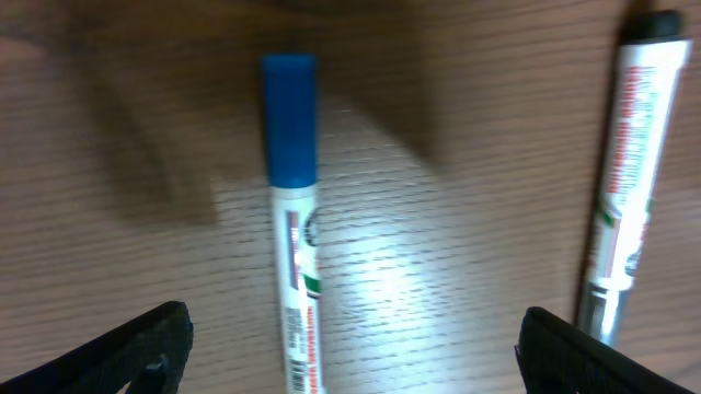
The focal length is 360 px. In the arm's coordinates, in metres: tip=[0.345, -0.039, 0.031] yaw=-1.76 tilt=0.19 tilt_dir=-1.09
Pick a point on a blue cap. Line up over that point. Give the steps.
Blue cap: at (288, 69)
Going straight down, the gripper lands at: (333, 247)
Offset right in the image: about -0.014 m
Offset up in the image: about 0.063 m
Image right, in the arm's axes = (cos(yaw), sin(yaw)) = (cos(-1.76), sin(-1.76)) = (-0.188, -0.982)
Image up, in the arm's axes = (-sin(yaw), cos(yaw)) = (0.982, -0.188)
Move = offset right * image right + offset up * image up = -0.014 * (-0.188, -0.982) + 0.063 * (0.982, -0.188) = (0.064, 0.002) m
New position = tip + move = (0.345, -0.039) + (0.064, 0.002) = (0.409, -0.037) m
Length of the move = sqrt(0.064^2 + 0.002^2) = 0.064 m
Already lined up (within 0.02 m)? 0.064 >= 0.02, so no
